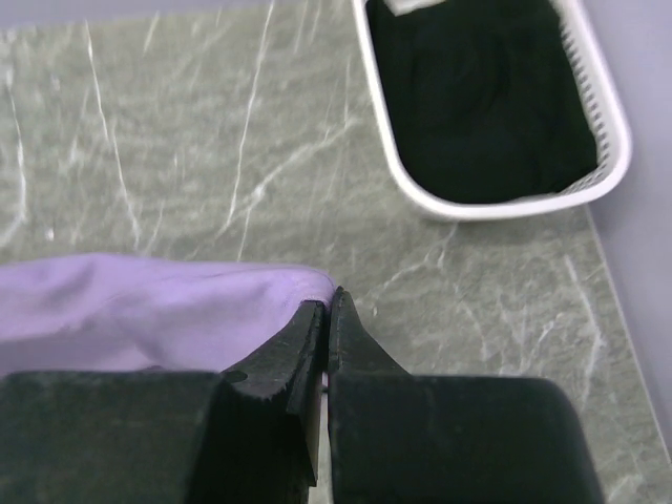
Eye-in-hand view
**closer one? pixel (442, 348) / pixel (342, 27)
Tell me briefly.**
pixel (442, 348)

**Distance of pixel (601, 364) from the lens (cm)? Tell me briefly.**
Pixel (601, 364) sits about 42.4 cm away.

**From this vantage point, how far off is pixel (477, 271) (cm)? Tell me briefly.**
About 44.8 cm.

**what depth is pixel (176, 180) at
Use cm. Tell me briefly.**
Estimated at 47.0 cm.

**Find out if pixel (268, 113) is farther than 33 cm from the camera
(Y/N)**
Y

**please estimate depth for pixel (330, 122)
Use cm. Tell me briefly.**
Roughly 49.4 cm.

